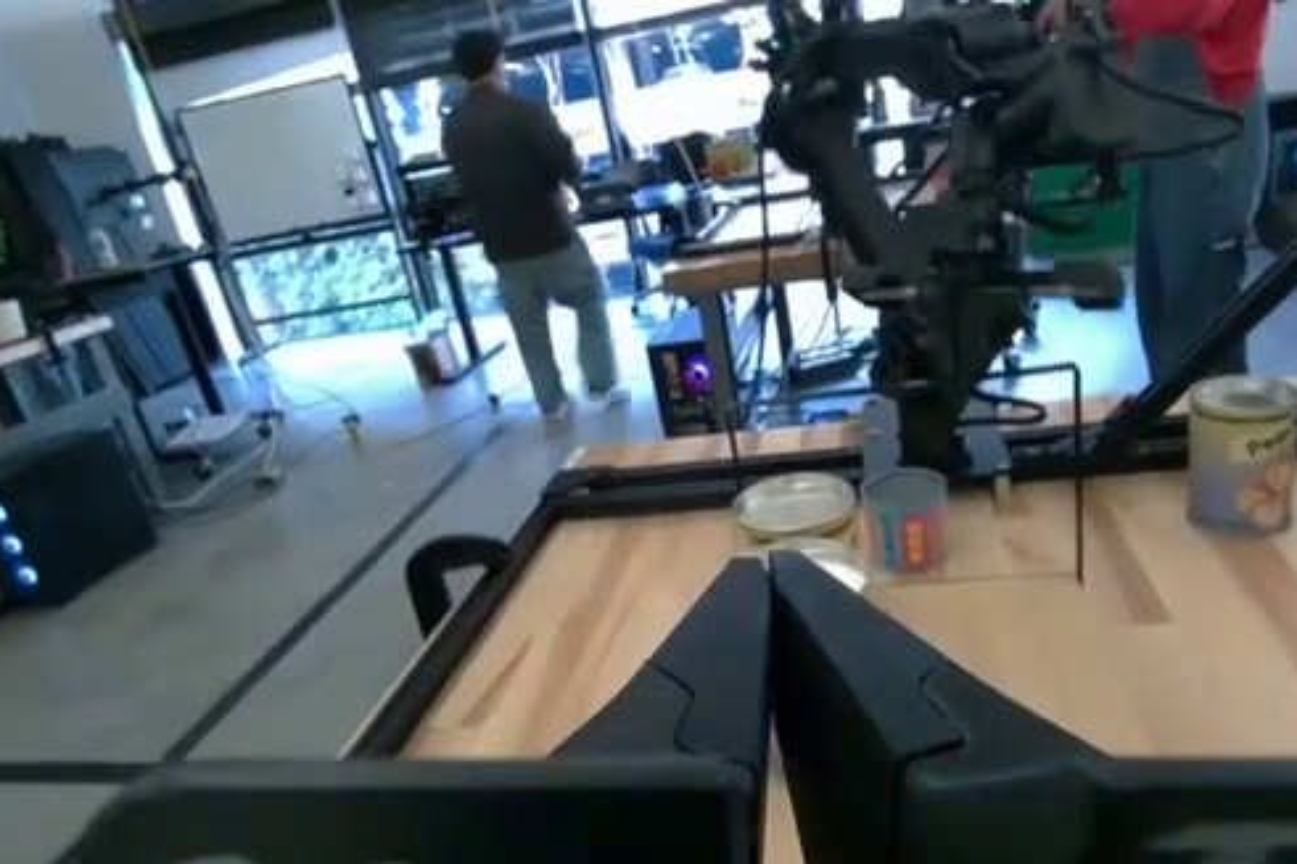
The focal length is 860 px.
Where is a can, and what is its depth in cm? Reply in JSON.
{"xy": [1245, 408], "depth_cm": 58.5}
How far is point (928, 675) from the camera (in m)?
0.072
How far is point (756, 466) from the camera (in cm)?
84.3
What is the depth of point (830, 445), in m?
0.876
